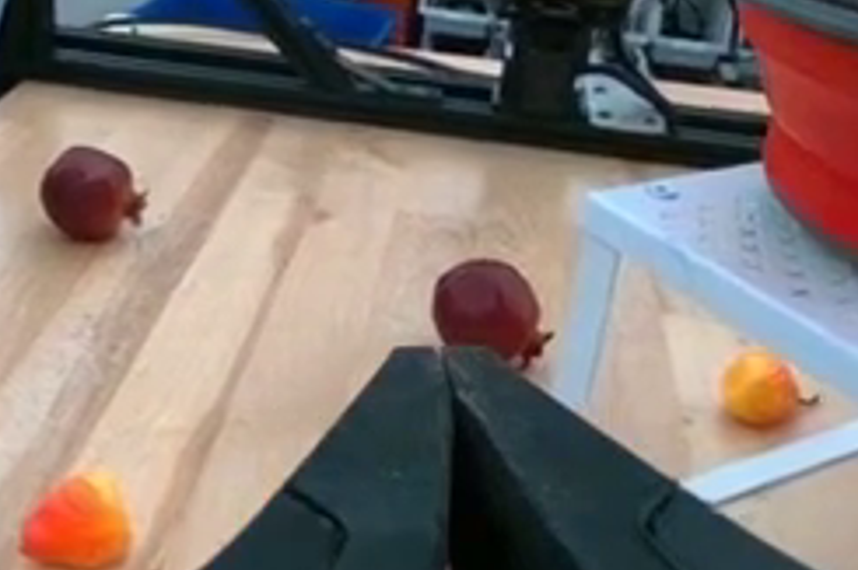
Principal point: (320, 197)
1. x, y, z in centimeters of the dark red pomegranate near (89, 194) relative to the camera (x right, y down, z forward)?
(-11.9, -0.5, 57.4)
